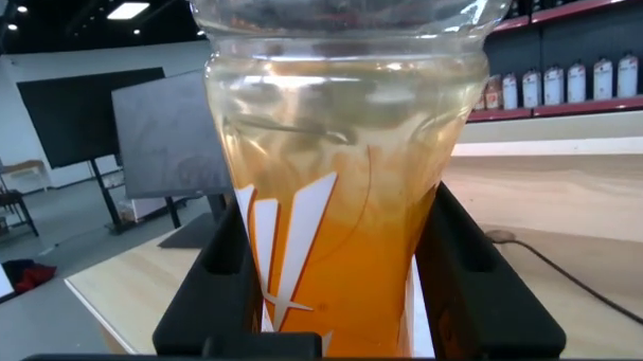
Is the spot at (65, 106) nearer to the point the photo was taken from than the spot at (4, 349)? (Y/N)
N
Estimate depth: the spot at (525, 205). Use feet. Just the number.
2
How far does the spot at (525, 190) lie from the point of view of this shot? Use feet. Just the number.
2
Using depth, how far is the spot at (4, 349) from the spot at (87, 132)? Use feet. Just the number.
6
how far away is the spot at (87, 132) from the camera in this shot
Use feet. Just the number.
11
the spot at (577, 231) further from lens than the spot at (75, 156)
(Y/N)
N
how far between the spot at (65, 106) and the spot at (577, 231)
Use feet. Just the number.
13
